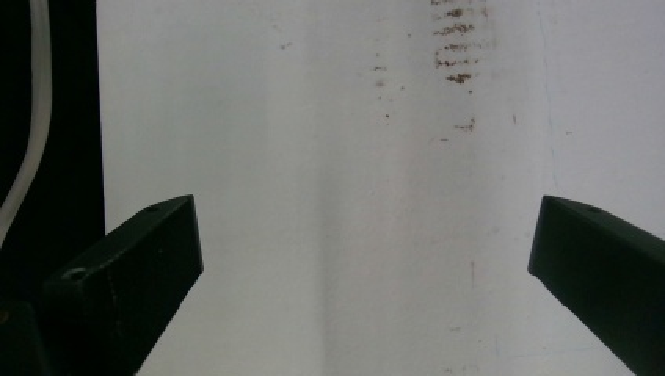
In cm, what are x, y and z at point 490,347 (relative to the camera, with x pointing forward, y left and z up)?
(22.6, -10.5, -10.6)

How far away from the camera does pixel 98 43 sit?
221 mm

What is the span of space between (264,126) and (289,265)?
3.65 inches

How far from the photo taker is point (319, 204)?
22.4cm

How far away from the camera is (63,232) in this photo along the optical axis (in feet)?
0.711

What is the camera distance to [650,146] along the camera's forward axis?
23.5 centimetres

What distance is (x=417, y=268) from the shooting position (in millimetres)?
225

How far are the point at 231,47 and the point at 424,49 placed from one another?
12.9 cm

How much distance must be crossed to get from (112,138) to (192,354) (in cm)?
14.9

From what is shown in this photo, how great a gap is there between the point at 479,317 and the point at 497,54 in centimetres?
17.9

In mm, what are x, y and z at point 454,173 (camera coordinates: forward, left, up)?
(228, -82, 10)

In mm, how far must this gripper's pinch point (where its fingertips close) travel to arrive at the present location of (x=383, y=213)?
117

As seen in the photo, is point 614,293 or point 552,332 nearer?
point 614,293

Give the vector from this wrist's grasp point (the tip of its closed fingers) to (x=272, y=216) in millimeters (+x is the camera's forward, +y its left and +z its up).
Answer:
(110, 48, -13)

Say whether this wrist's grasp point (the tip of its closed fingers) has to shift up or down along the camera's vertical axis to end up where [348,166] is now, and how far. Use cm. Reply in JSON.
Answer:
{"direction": "up", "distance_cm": 2.0}

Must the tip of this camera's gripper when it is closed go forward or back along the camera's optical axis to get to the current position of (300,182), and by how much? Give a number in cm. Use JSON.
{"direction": "forward", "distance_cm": 11.2}

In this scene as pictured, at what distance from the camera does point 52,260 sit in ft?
0.709

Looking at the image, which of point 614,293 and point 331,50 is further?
point 331,50

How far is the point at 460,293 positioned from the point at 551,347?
72 mm

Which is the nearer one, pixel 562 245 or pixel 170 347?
pixel 562 245

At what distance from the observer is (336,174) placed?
0.739 feet

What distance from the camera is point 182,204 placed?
8.6 centimetres

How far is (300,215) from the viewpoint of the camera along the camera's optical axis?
22.3 cm

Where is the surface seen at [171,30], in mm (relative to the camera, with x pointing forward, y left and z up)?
(223, 106, 104)

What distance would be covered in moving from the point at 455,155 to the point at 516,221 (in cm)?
6.1
